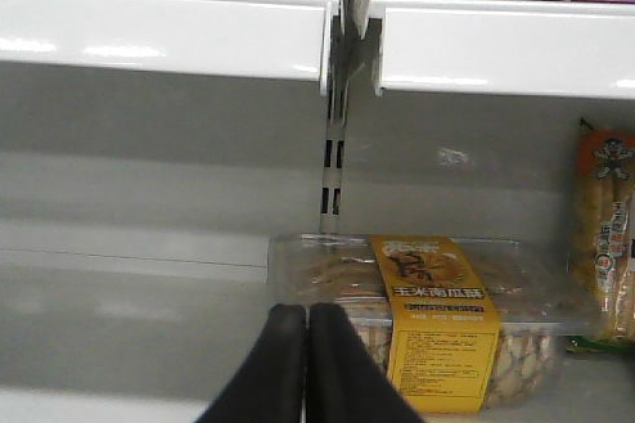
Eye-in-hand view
left or right the snack box at (543, 305): right
end effector to the snack box at (543, 305) axial: 0.300 metres
